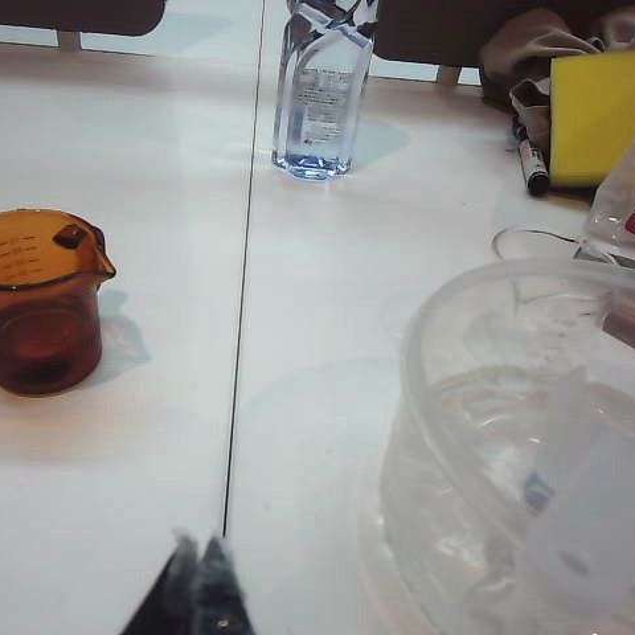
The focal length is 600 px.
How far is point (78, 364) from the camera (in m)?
0.264
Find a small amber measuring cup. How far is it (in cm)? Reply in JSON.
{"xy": [29, 267], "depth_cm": 27.1}
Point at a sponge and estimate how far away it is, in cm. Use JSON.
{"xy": [602, 91], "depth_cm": 44.3}
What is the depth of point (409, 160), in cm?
48.8
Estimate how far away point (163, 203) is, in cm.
40.3
